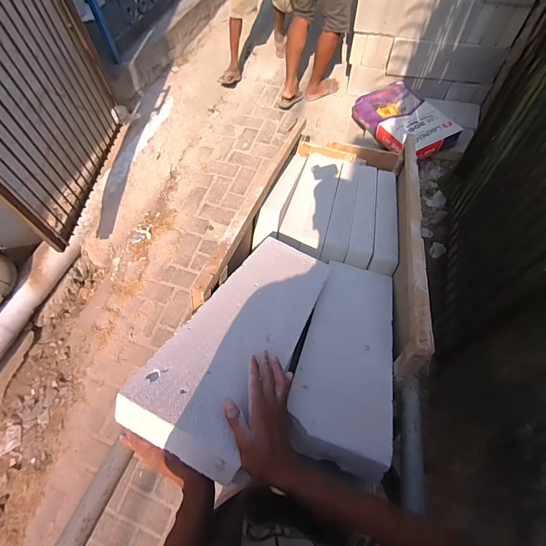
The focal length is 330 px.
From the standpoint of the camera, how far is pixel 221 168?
1.958 m

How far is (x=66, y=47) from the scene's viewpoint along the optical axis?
1.387 metres

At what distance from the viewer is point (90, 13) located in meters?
1.672

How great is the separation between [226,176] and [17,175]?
3.292 feet

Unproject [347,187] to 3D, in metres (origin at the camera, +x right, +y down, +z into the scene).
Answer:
(0.290, -0.334, 1.277)

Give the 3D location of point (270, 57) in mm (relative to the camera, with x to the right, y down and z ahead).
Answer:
(-16, -1536, 2336)

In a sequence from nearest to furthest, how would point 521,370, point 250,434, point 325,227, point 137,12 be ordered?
point 250,434 < point 521,370 < point 325,227 < point 137,12

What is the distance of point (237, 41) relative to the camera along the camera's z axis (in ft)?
6.850

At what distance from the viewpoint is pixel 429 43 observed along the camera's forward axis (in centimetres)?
173.4

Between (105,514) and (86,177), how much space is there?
1452mm

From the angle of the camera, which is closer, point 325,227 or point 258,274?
point 258,274

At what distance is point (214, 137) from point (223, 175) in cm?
31.9

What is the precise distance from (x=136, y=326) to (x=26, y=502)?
77.7 cm

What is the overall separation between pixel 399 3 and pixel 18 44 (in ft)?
5.490

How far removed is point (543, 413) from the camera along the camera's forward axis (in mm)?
698

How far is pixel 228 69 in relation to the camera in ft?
7.004

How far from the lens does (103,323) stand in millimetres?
1609

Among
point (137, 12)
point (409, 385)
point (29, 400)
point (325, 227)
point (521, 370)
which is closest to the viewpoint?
point (409, 385)

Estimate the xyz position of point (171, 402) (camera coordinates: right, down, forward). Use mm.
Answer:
(-146, 185, 469)

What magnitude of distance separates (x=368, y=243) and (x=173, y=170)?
1.412 metres

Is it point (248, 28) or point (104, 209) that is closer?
point (104, 209)

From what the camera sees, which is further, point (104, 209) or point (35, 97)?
point (104, 209)

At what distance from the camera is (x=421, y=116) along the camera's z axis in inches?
69.59
